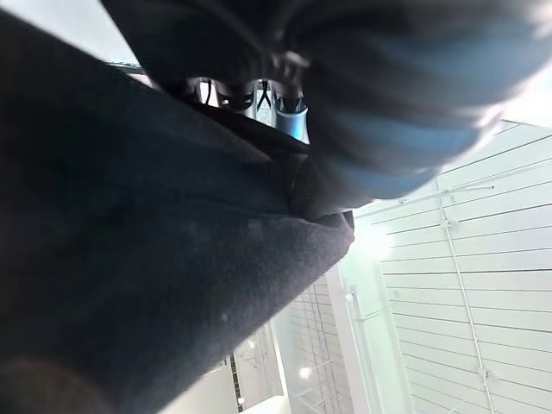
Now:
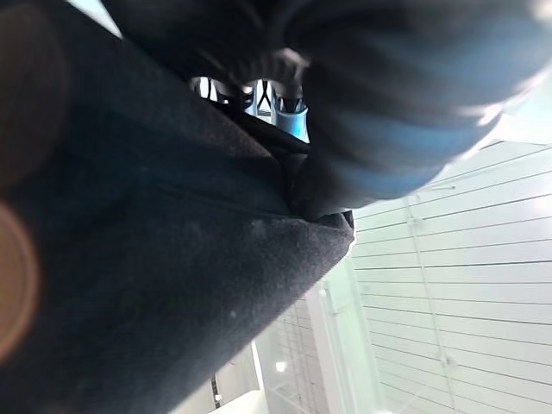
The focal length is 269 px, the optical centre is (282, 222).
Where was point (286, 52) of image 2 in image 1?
on the gripper
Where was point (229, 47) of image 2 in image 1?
on the gripper
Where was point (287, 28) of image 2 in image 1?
on the gripper
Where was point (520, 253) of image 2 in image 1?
out of view
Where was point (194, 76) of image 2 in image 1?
on the gripper
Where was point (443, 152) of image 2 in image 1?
on the gripper
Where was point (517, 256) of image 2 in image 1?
out of view
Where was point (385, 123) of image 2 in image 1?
on the gripper
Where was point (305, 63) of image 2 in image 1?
on the gripper
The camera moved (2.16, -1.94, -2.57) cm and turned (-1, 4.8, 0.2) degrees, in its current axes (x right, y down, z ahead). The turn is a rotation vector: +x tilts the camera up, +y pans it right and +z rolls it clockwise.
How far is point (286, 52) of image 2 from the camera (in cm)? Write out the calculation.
In image 1: it moves with the camera, so can't triangulate
Depth by eye ≈ 7.3 cm
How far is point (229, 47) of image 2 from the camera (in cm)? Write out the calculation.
In image 1: it moves with the camera, so can't triangulate
Depth by eye ≈ 7.9 cm
